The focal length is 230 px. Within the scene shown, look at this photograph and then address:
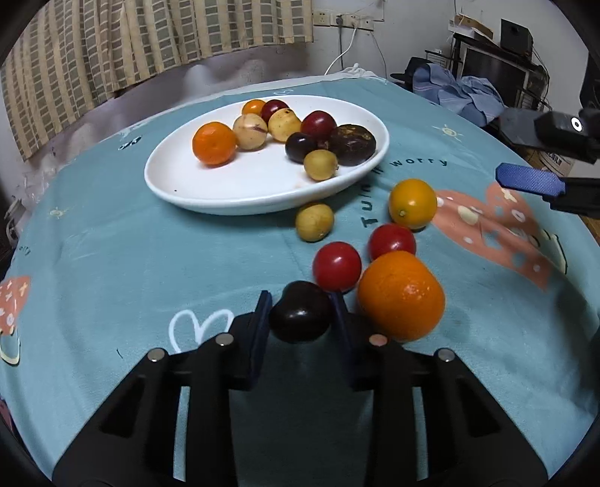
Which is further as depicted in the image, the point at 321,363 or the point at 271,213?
the point at 271,213

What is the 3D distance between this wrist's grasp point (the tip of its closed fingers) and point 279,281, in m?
0.016

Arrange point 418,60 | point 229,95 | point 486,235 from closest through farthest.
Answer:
point 486,235
point 229,95
point 418,60

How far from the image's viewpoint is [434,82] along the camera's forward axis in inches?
29.69

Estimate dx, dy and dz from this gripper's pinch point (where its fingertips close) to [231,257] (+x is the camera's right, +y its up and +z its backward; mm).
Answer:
(-45, 21, -20)

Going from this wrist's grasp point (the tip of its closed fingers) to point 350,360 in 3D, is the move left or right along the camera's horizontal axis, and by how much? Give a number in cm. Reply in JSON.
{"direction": "right", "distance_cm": 1.8}

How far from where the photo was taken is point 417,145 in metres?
0.239

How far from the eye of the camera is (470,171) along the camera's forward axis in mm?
202

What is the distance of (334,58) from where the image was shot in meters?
0.856

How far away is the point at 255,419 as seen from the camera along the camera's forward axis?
0.279 feet

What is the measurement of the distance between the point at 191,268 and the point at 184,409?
93 mm

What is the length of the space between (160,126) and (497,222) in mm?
518

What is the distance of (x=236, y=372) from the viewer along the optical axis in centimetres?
6.4

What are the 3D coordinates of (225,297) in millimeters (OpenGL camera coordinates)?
(-45, -36, -131)

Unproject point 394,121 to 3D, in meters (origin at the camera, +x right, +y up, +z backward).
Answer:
(0.136, 0.168, -0.279)

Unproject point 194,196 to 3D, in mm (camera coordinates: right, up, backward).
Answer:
(-93, 37, -187)

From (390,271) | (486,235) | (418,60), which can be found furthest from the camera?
(418,60)

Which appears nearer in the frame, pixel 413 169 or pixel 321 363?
pixel 321 363

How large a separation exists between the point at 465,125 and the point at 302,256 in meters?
0.390

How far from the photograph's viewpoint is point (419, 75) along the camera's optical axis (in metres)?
0.747

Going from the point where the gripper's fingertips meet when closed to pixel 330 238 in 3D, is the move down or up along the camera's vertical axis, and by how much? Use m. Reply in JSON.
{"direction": "up", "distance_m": 0.034}

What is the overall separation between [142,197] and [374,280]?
0.772 ft

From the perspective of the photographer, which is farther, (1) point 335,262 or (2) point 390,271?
(1) point 335,262

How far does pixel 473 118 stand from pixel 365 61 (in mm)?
622

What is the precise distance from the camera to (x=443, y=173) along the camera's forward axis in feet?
0.670

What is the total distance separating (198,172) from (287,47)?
0.952 meters

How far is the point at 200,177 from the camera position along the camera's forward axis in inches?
8.30
